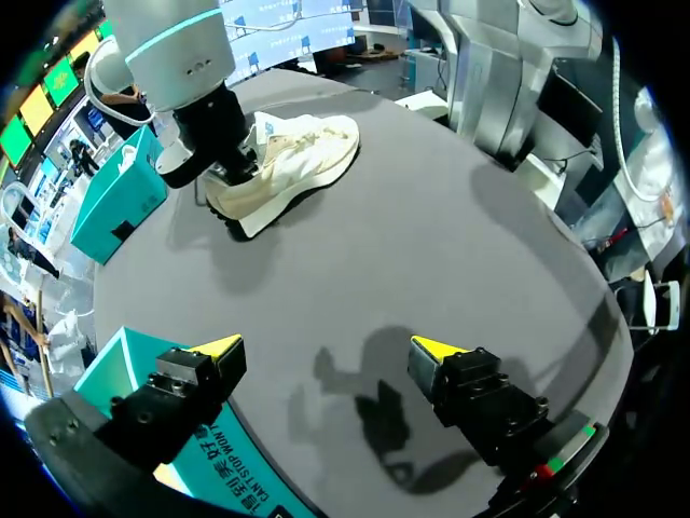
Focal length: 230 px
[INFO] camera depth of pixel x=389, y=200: 33.4cm
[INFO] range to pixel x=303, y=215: 34.4cm
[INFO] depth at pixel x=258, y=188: 28.8cm
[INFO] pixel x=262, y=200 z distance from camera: 30.8cm
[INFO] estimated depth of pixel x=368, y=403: 21.7cm
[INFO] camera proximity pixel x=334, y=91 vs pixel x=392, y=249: Pixel x=392, y=249
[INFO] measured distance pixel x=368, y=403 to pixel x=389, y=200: 28.0cm
